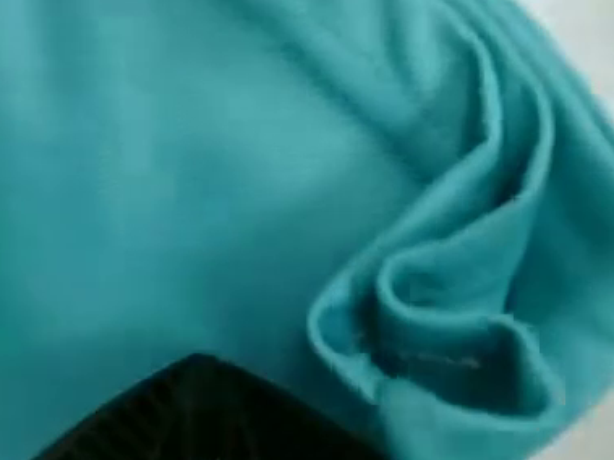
How far away from the viewer does the loose curl at [449, 326] sit? A rough figure will do.
=> about 13 centimeters
I want to know how far point [485, 323] is from the camera. A rough figure will do.
=> about 13 centimeters
the depth at point [575, 238]? A rough figure will do.
=> about 14 centimeters
What's the distance to point [404, 200] from the camera position? A rough figure will do.
=> about 14 centimeters
distance camera point [562, 327]
A rough figure will do.
=> about 14 centimeters
Which sits closer to the camera, point [161, 251] or point [172, 436], in this frame?
=> point [172, 436]
